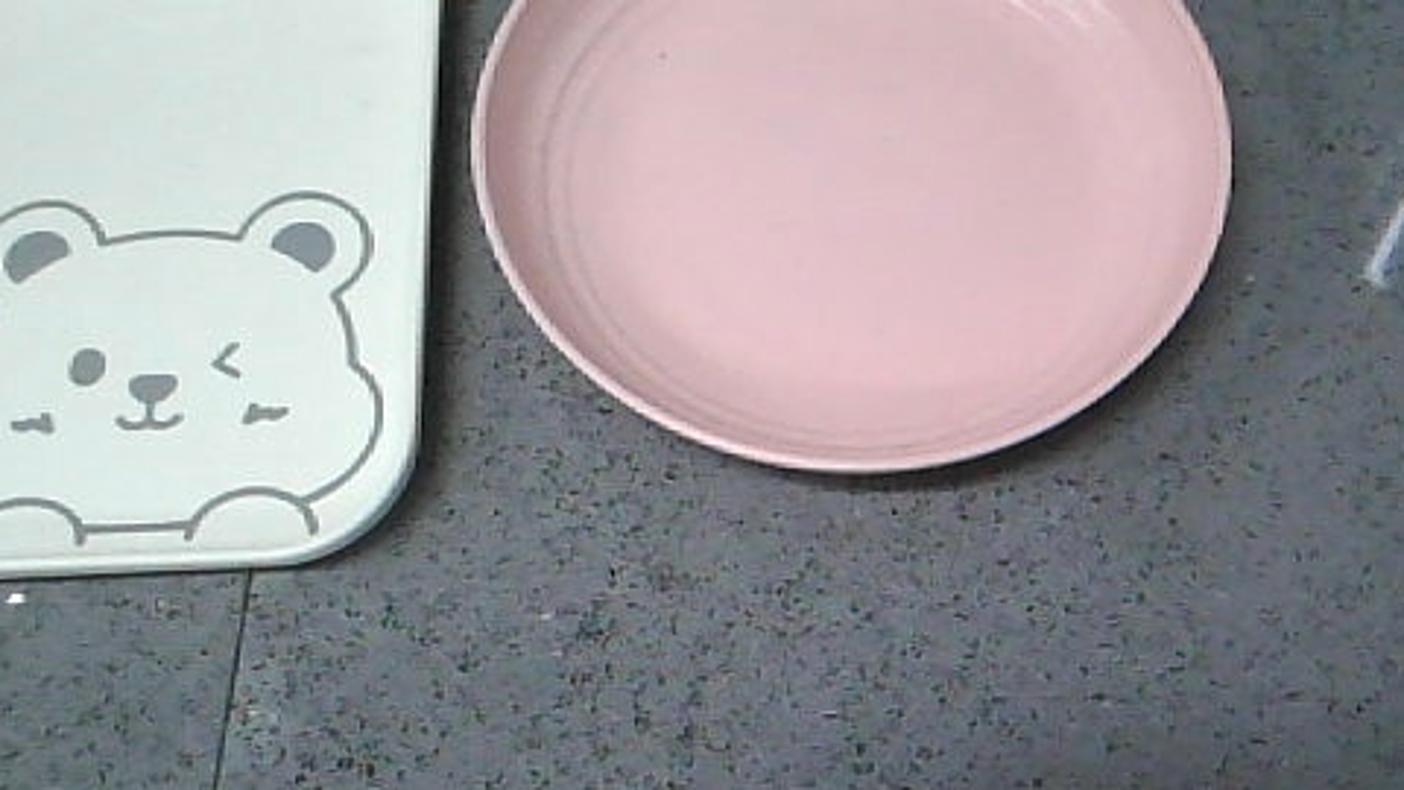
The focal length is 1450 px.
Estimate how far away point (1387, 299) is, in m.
0.401
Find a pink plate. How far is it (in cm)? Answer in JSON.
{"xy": [855, 185], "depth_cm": 40.0}
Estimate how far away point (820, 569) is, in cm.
36.6
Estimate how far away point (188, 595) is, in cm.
36.0
